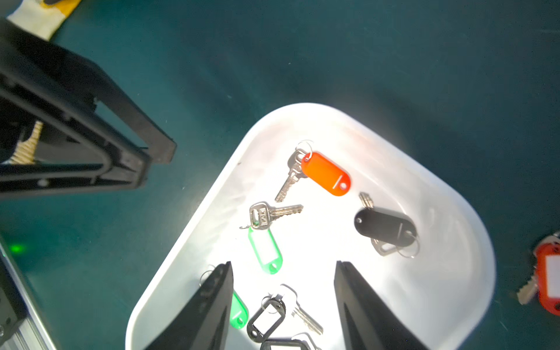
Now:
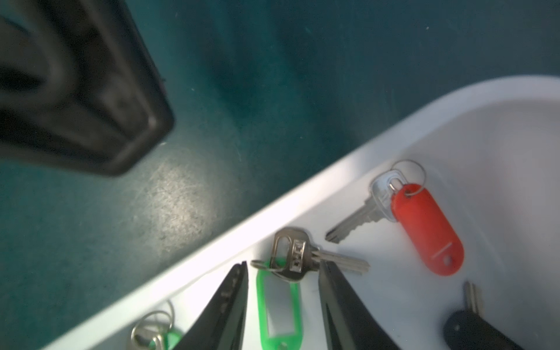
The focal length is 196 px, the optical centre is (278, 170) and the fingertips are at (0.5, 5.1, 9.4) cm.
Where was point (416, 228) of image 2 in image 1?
[317, 176]
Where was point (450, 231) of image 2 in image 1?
[338, 170]
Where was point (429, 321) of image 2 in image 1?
[346, 222]
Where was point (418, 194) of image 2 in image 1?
[312, 156]
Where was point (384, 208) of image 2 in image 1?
[299, 172]
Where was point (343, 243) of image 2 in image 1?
[284, 200]
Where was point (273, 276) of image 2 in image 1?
[255, 232]
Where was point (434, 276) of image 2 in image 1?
[338, 197]
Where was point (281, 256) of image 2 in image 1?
[255, 220]
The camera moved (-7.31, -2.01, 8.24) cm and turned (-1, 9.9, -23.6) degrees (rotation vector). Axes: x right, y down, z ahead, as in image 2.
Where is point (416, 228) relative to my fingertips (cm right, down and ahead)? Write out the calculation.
In image 1: (317, 176)
Lens distortion: small
Corrected for the turn = (317, 176) rotated by (1, -9.9, 23.6) degrees = (279, 181)
Disparity in x = 279 − 416 = -137 px
Pixels from centre = 279 − 278 = 1 px
Depth = (focal length × move right − pixels from centre × move ahead) / disparity = (196 × (-7.31) − 1 × 8.24) / (-137) = (-1432.76 − 8.24) / (-137) = -1441 / (-137) = 10.5 cm
Right of the camera ≈ 7.4 cm
Down from the camera ≈ 2.9 cm
Offset = (right, down, depth) − fingertips = (7.4, 2.9, 10.5) − (0.5, 5.1, 9.4) = (6.9, -2.2, 1.1) cm
Is that point where the fingertips would close? no
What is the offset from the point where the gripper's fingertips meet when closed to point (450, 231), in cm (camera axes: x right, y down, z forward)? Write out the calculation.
In image 1: (338, 170)
Lens distortion: small
Corrected for the turn = (338, 170) rotated by (1, -9.9, 23.6) degrees = (299, 183)
Disparity in x = 299 − 450 = -151 px
Pixels from centre = 299 − 278 = 21 px
Depth = (focal length × move right − pixels from centre × move ahead) / disparity = (196 × (-7.31) − 21 × 8.24) / (-151) = (-1432.76 − 173.04) / (-151) = -1605.8 / (-151) = 10.6 cm
Right of the camera ≈ 9.3 cm
Down from the camera ≈ 3.1 cm
Offset = (right, down, depth) − fingertips = (9.3, 3.1, 10.6) − (0.5, 5.1, 9.4) = (8.8, -2.0, 1.2) cm
Is that point where the fingertips would close? no
